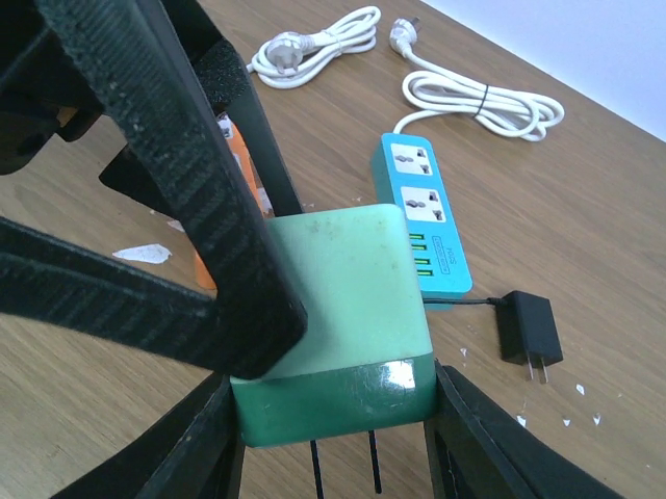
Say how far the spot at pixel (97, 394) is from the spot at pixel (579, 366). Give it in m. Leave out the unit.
0.338
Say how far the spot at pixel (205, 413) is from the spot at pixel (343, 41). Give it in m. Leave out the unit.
0.460
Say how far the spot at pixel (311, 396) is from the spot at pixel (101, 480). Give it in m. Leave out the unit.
0.036
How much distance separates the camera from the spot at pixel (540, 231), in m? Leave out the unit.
0.389
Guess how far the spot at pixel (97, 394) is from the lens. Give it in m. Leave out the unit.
0.228
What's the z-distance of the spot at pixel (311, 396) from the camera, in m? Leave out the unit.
0.077
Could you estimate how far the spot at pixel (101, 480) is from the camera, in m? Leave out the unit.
0.051
